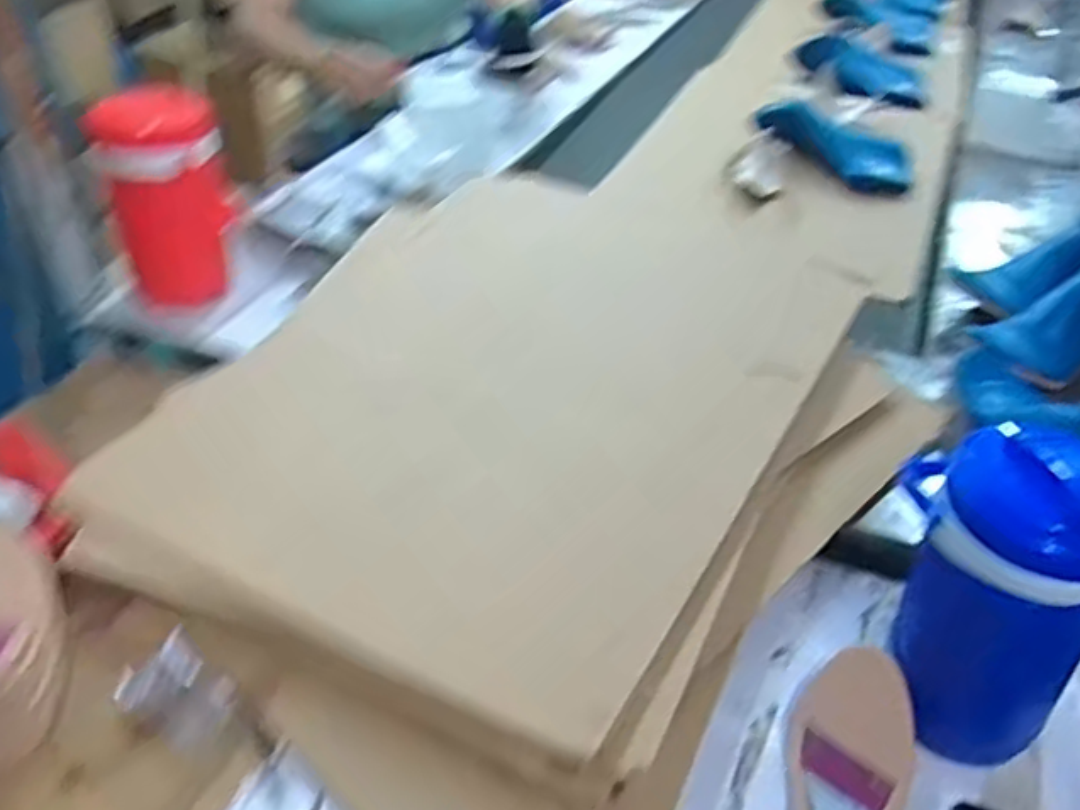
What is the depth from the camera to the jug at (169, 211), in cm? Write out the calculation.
Opposite edges: (138, 85), (194, 309)
Actual span across the line of sight: about 24.2 cm
Span in the image = sqrt((194 - 138)^2 + (309 - 85)^2) = 231 px
Focal length: about 970 px
Distance from the camera = focal length * actual span / span in the image = 970 * 24.2 / 231 = 101.6 cm
